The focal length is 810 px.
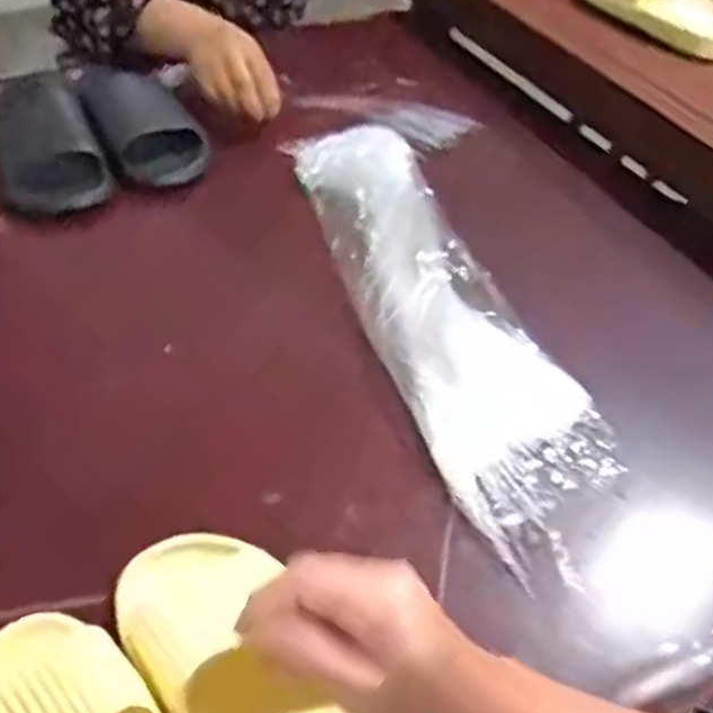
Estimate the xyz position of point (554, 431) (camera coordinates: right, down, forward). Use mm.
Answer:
(143, 54, 584)

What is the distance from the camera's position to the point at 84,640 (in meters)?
0.44

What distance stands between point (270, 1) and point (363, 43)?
0.17 m

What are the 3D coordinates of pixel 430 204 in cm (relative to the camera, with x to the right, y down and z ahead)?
(6.8, -14.2, 76.0)

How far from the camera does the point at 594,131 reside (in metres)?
0.89

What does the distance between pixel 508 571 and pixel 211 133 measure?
698mm

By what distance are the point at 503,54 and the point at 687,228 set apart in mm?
428

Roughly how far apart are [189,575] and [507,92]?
75.2 cm

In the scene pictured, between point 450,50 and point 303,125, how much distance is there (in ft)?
0.96

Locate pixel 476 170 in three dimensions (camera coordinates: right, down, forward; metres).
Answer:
(0.140, -0.218, 0.958)

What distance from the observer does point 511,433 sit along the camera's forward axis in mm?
581

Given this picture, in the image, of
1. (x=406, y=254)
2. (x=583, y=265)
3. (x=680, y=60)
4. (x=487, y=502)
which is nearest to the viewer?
(x=487, y=502)

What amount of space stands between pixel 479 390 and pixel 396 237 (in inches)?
7.71

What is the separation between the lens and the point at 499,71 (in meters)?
1.04

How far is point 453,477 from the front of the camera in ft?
1.82

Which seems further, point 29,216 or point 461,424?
point 29,216

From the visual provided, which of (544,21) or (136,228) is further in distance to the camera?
(544,21)

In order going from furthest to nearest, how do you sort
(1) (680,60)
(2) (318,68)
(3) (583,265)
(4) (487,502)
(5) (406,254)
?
(2) (318,68)
(1) (680,60)
(3) (583,265)
(5) (406,254)
(4) (487,502)

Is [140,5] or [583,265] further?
[140,5]

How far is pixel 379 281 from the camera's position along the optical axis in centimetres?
68.9

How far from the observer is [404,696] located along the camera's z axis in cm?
34.1

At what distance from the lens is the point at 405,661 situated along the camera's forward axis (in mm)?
340

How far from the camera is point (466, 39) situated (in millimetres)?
1121
